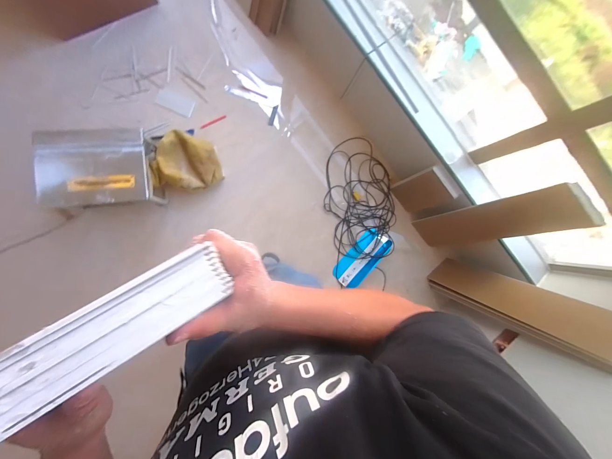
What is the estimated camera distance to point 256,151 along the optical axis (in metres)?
1.55

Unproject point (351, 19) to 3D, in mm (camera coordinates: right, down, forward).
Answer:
(211, -971, 1217)

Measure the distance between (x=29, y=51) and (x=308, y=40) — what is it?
4.906 ft

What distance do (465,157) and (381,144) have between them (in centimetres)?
44.2

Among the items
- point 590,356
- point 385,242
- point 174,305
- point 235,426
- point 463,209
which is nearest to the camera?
point 174,305

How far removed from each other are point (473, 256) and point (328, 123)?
1.19 m

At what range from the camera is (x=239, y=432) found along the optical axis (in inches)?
8.95

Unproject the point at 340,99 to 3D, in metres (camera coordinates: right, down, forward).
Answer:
(0.208, -0.779, 1.575)

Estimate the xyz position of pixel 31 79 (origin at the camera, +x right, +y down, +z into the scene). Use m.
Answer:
(-1.481, -0.808, 1.420)

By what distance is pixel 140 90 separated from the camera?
4.478 feet

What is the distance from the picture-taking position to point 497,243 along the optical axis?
1328 millimetres

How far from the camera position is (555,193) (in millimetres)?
939

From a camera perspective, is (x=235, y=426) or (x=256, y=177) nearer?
(x=235, y=426)

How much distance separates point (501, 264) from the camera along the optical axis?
4.520ft

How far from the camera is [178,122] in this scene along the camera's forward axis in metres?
1.42

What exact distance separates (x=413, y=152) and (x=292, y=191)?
69.4cm

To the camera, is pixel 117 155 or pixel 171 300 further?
pixel 117 155

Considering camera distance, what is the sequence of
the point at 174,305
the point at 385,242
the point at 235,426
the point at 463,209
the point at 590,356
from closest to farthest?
1. the point at 174,305
2. the point at 235,426
3. the point at 590,356
4. the point at 463,209
5. the point at 385,242

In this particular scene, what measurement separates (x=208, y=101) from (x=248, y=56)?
1.234ft

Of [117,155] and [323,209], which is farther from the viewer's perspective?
[323,209]

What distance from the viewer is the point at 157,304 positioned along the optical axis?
6.63 inches

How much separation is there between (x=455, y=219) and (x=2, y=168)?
2.41 meters

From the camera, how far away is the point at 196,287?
0.579 feet
